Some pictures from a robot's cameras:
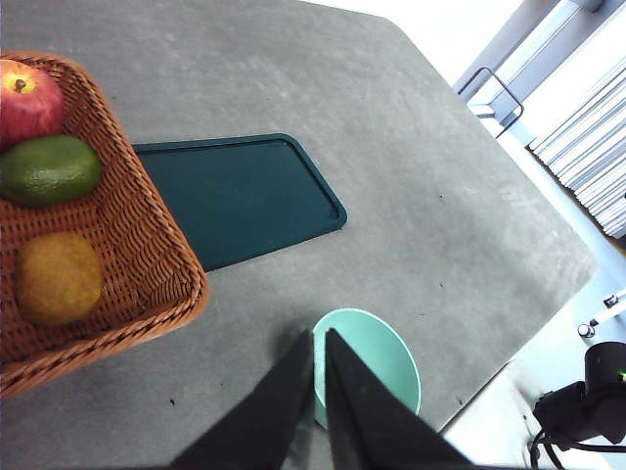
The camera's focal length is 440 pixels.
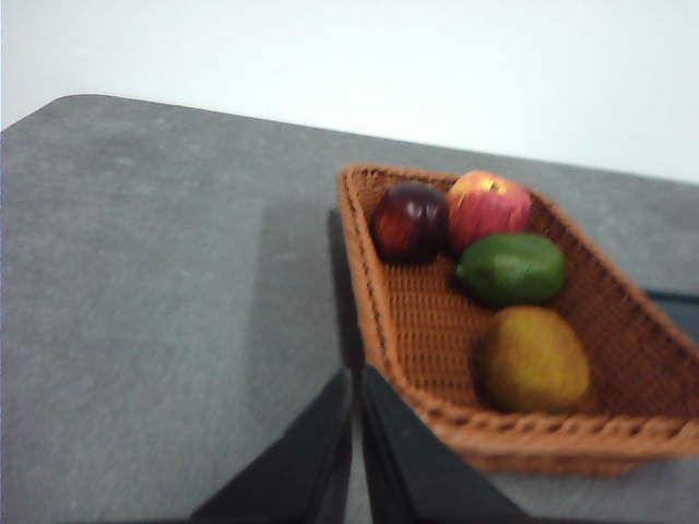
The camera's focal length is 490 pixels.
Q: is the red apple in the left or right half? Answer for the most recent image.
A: Right
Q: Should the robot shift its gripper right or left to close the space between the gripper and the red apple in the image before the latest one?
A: Left
